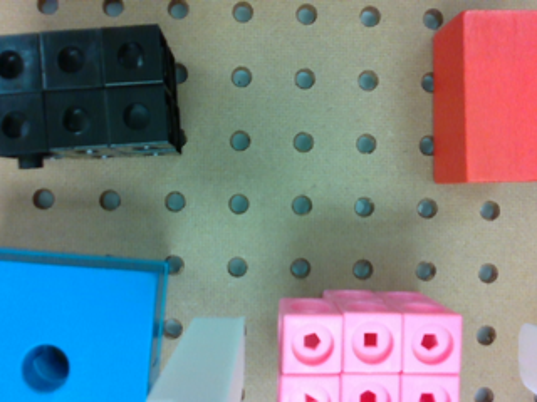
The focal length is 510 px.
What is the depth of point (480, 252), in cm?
21.0
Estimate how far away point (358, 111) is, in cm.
20.7
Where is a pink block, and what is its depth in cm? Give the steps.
Pixel: (311, 322)
Edges: (310, 298), (310, 372)
Apparent size = 372 - 298 = 74 px
Physical size ≈ 2.6 cm
Distance from the camera = focal length * physical size / apparent size = 510 * 2.6 / 74 = 17.9 cm
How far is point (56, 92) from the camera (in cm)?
16.5
